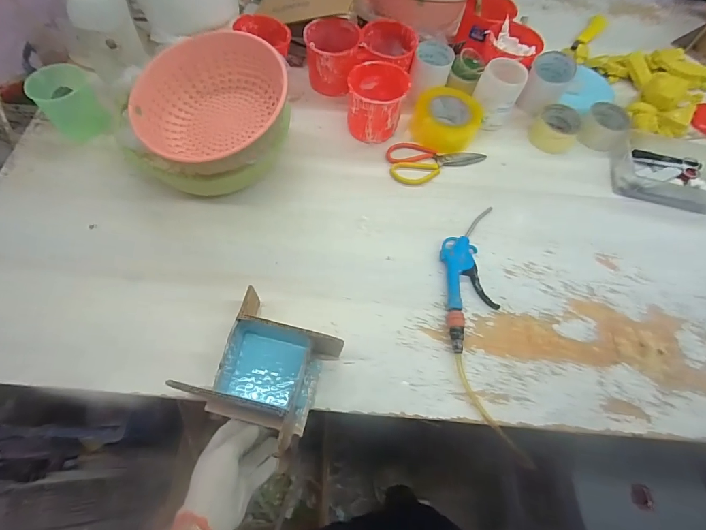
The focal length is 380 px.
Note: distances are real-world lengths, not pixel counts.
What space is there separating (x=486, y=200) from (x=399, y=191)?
165 mm

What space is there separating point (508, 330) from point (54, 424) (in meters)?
1.194

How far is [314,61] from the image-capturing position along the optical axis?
0.747 meters

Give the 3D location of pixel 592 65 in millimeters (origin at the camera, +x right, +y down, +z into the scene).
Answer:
(591, -496, 947)

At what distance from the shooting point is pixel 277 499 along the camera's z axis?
43.28 inches

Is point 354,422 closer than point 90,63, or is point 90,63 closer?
point 90,63

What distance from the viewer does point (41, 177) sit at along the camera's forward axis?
60.9 centimetres

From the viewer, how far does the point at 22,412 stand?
967 mm

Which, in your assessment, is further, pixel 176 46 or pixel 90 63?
pixel 90 63

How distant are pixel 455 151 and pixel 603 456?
73.1 centimetres

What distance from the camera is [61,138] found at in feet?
2.278

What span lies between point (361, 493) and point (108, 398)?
775 millimetres

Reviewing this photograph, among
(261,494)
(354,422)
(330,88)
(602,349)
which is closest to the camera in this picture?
(602,349)

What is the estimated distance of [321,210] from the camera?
70.3 centimetres

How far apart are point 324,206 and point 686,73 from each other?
95.5 centimetres

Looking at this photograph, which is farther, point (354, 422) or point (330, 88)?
point (354, 422)

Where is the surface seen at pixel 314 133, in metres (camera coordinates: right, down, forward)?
(-0.082, -0.278, 0.784)

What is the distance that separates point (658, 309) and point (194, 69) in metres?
0.865

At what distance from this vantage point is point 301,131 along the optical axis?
30.72 inches

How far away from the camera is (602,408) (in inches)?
23.57

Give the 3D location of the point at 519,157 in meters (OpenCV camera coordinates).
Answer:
(0.347, -0.227, 0.800)

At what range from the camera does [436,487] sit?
1233 mm

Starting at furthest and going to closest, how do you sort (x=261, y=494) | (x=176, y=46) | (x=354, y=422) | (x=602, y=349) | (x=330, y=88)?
(x=354, y=422) > (x=261, y=494) > (x=330, y=88) > (x=602, y=349) > (x=176, y=46)
